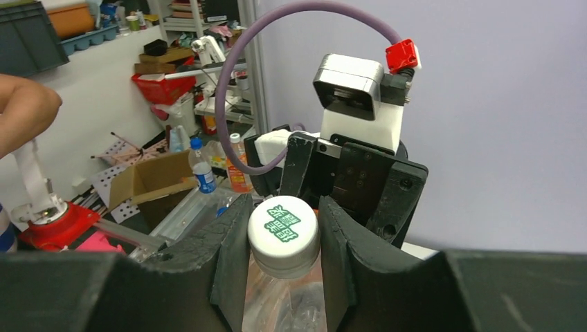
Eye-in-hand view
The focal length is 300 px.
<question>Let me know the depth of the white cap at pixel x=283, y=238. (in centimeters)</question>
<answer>About 12.1 centimeters.</answer>
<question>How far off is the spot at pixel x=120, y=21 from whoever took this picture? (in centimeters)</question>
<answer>Maybe 230.1 centimeters.</answer>
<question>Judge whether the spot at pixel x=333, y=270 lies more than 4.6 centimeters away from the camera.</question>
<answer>yes</answer>
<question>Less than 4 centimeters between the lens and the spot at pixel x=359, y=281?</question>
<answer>no</answer>
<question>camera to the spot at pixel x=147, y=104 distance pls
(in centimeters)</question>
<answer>Approximately 254.6 centimeters.</answer>
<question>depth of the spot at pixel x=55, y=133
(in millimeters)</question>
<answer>Its depth is about 1897 millimeters.</answer>
